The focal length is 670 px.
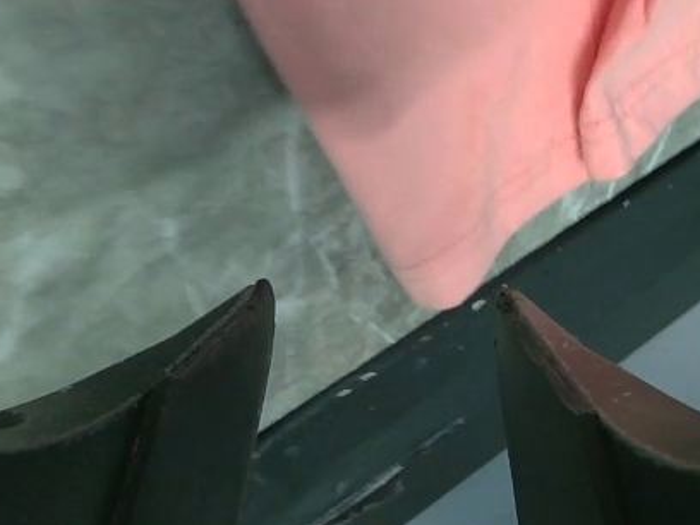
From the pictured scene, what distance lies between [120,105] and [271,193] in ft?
0.162

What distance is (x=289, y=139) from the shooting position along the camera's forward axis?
7.34 inches

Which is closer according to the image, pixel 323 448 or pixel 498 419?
pixel 323 448

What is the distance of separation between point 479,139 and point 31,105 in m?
0.127

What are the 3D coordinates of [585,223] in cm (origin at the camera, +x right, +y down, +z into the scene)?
(10.0, -1.6, 27.6)

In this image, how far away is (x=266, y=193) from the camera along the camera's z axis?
0.194 metres

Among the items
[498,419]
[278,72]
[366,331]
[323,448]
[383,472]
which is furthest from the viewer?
[498,419]

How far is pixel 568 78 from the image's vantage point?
0.717 ft

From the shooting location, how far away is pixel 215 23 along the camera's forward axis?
159 mm

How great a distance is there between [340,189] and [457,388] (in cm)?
12.9

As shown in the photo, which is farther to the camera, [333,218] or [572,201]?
[572,201]

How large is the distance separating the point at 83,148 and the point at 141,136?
0.013 m

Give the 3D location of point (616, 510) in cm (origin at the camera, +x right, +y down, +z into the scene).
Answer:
(2.5, 2.4, 6.3)

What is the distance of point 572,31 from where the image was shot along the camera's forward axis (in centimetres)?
20.9

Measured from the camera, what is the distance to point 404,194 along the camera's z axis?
20.4 centimetres

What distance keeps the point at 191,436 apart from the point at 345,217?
12.1 cm

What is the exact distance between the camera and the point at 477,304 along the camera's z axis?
0.891ft

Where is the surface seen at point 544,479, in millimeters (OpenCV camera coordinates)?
(28, 31, 97)

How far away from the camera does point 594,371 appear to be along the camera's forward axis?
94mm

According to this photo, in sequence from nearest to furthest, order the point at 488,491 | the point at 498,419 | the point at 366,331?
the point at 366,331
the point at 498,419
the point at 488,491

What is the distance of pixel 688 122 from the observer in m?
0.268

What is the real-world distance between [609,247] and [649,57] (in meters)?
0.097

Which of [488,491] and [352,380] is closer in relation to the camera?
[352,380]
